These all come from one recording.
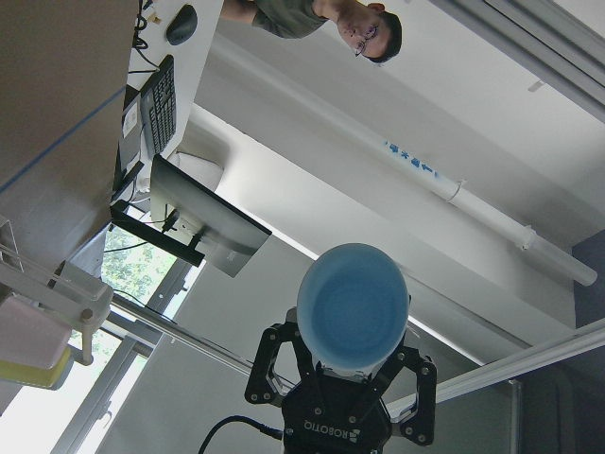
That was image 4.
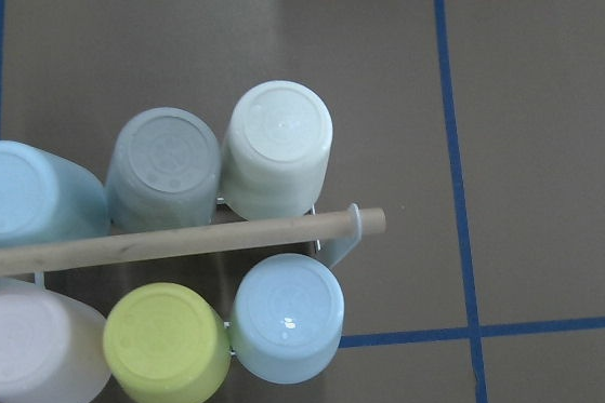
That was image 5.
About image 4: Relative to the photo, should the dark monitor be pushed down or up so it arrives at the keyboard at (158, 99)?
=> up
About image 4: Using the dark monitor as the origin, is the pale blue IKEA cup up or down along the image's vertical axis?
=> down
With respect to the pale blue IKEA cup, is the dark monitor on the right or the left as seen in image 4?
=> left
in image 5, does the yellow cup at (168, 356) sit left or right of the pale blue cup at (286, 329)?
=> left
